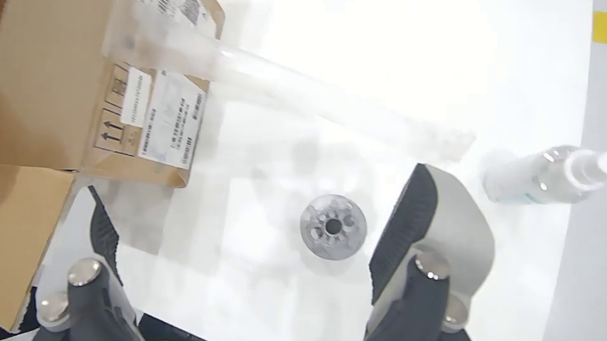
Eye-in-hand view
the metal disc at pixel (332, 222) - width: 6 cm
deeper of the metal disc at pixel (332, 222) and the spray bottle: the metal disc
